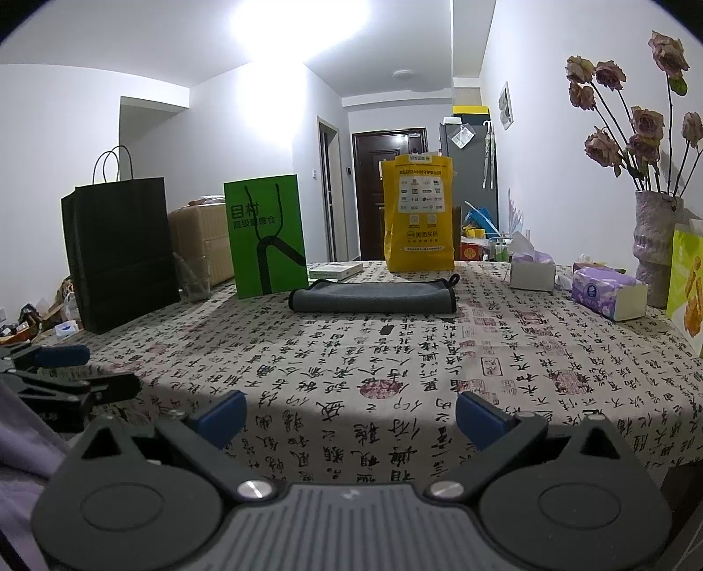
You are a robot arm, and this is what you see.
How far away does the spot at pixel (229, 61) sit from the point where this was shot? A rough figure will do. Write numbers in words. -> two hundred fifty-four centimetres
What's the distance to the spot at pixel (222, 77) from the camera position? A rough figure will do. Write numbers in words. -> two hundred seventy-nine centimetres
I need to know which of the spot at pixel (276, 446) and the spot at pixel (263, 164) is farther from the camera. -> the spot at pixel (263, 164)
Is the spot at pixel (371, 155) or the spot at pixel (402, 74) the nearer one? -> the spot at pixel (402, 74)
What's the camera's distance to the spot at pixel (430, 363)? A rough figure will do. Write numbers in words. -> thirty-eight centimetres
